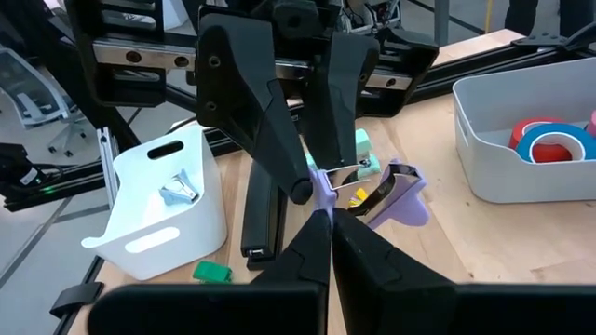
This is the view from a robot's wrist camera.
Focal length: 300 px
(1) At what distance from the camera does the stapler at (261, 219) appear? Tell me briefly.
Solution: Roughly 32.6 centimetres from the viewpoint.
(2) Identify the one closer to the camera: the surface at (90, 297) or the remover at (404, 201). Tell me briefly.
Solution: The remover at (404, 201), I think.
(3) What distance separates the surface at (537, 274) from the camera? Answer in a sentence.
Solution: It's 24.9 centimetres away.
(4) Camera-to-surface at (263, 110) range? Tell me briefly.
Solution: Somewhere near 11.9 centimetres.
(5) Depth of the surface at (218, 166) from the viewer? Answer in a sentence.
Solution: It's about 50.4 centimetres away.
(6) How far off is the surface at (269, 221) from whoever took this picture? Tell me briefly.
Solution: 32.6 centimetres or so.
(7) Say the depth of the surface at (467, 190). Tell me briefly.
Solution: Estimated at 33.4 centimetres.
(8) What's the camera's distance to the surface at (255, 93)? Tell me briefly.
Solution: Looks like 12.2 centimetres.
